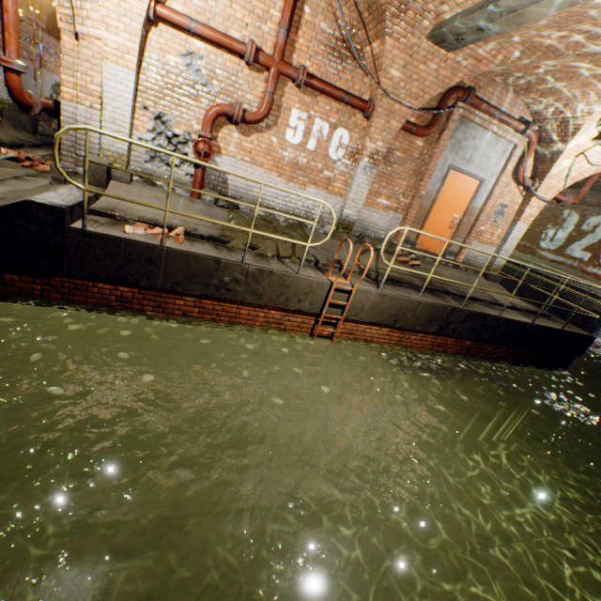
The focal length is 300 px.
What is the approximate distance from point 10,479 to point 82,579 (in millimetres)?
2113

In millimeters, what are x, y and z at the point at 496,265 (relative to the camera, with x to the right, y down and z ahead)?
(6037, -1086, 9266)

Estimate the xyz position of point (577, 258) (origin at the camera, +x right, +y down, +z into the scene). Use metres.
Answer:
(14.03, -2.12, 15.25)

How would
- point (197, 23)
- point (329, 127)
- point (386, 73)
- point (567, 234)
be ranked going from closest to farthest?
point (197, 23) → point (386, 73) → point (329, 127) → point (567, 234)

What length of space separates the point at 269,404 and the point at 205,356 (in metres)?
1.93

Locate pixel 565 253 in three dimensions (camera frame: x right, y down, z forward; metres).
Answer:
(13.90, -2.49, 15.75)

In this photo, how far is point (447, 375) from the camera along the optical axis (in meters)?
7.79

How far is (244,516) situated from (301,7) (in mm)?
9819

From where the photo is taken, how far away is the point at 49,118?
1245cm

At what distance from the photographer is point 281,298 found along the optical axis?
542cm

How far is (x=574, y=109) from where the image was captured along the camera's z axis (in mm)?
6535

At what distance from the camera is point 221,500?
6.17 metres

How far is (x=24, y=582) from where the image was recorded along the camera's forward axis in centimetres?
452

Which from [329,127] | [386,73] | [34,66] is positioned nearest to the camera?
[386,73]

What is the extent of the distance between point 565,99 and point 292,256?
22.4 feet

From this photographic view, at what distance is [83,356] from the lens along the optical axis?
5.04m

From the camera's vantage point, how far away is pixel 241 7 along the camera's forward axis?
5.25 meters

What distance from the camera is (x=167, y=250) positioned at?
14.9 ft

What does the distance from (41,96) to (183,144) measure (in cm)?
973

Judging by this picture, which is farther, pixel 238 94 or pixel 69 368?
pixel 238 94

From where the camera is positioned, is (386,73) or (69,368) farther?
(386,73)

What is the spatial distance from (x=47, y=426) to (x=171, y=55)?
7014 mm

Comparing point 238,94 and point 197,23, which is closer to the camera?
point 197,23
